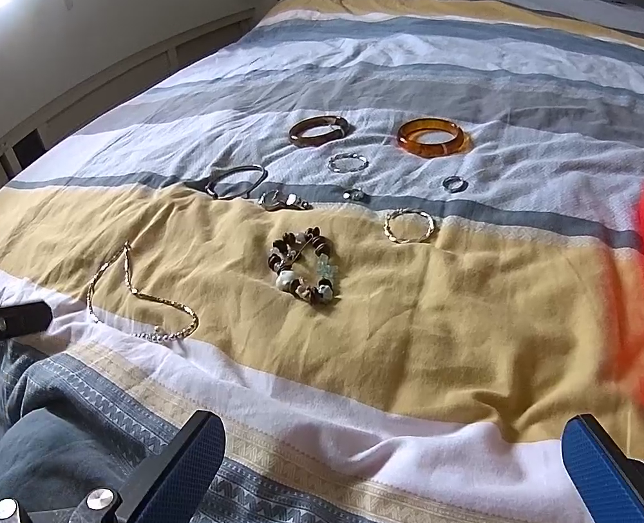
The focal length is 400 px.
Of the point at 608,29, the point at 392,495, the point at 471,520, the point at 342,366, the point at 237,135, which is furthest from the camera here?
the point at 608,29

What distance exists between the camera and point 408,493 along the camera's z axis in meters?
0.16

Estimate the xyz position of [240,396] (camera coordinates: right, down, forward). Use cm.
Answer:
(-4.6, 7.2, 20.6)

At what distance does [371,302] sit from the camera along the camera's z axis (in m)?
0.25

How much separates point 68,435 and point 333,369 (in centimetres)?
17.7

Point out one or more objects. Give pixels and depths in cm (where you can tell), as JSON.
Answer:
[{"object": "bed", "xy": [450, 55], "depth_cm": 70.0}, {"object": "beaded bracelet", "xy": [303, 269]}]

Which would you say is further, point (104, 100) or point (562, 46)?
point (104, 100)

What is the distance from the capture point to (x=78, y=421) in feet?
0.68

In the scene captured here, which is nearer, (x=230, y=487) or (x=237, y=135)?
(x=230, y=487)

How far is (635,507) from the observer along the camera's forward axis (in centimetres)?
5.0

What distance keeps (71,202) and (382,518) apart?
0.58m

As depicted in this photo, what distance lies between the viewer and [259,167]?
1.414 ft

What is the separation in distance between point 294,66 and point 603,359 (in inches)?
31.63

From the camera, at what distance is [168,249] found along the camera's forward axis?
348 mm

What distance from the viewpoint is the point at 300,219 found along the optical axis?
0.34 meters

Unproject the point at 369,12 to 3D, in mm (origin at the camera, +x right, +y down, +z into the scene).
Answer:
(133, -947, 1288)

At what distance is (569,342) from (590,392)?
1.42 inches

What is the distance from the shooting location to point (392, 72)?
63.8cm
